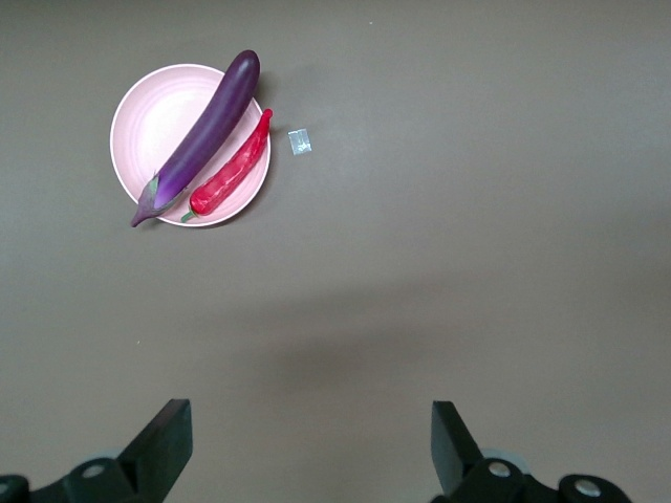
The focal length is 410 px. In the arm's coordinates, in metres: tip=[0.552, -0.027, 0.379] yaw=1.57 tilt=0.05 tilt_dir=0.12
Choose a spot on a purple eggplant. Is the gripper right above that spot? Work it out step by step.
Purple eggplant: at (222, 114)
Spot straight below the gripper: (329, 263)
Error right in the picture ≈ -0.117 m
Error up in the picture ≈ 0.184 m
Picture right, in the arm's axes = (cos(yaw), sin(yaw)) = (cos(1.57), sin(1.57)) = (0.001, 1.000)
Picture up, in the arm's axes = (-sin(yaw), cos(yaw)) = (-1.000, 0.001)
Move = error right × picture right + error up × picture up = -0.117 × (0.001, 1.000) + 0.184 × (-1.000, 0.001) = (-0.184, -0.117) m
New position = tip + move = (0.552, -0.027) + (-0.184, -0.117) = (0.368, -0.144) m
Distance to move = √((-0.184)² + (-0.117)²) = 0.218 m
Lined up (within 0.02 m)? 0.218 ≥ 0.02, so no
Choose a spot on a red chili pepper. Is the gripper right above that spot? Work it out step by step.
Red chili pepper: at (211, 194)
Spot straight below the gripper: (329, 263)
Error right in the picture ≈ -0.144 m
Error up in the picture ≈ 0.094 m
Picture right, in the arm's axes = (cos(yaw), sin(yaw)) = (cos(1.57), sin(1.57)) = (0.001, 1.000)
Picture up, in the arm's axes = (-sin(yaw), cos(yaw)) = (-1.000, 0.001)
Move = error right × picture right + error up × picture up = -0.144 × (0.001, 1.000) + 0.094 × (-1.000, 0.001) = (-0.094, -0.144) m
New position = tip + move = (0.552, -0.027) + (-0.094, -0.144) = (0.458, -0.171) m
Distance to move = √((-0.094)² + (-0.144)²) = 0.172 m
Lined up (within 0.02 m)? 0.172 ≥ 0.02, so no
